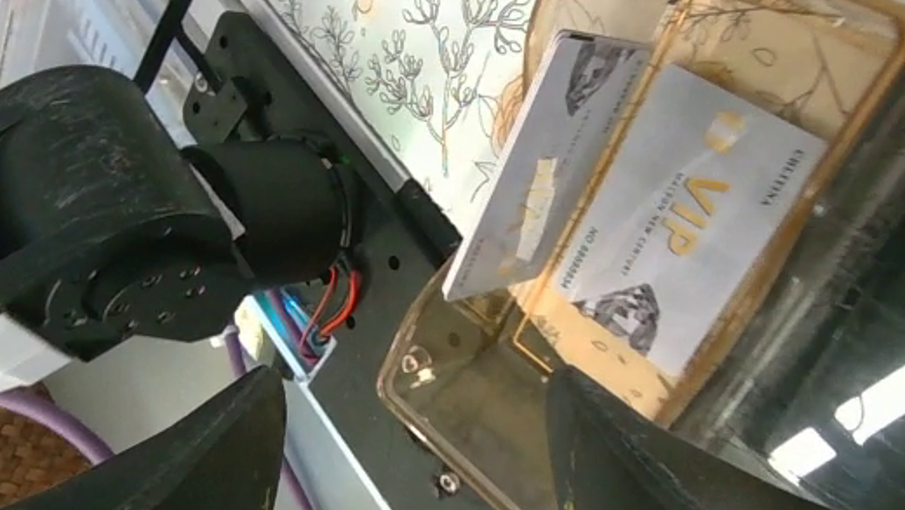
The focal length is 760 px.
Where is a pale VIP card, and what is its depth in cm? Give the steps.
Location: (716, 161)
Opposite edges: (610, 330), (747, 101)
Apparent size = sqrt((747 - 610)**2 + (330 - 101)**2) = 267 px
Physical size ~ 8.6 cm
Distance = focal length * physical size / apparent size = 760 * 8.6 / 267 = 24.5 cm
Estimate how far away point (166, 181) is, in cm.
23.1
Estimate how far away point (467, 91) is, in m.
0.282
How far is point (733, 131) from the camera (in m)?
0.223
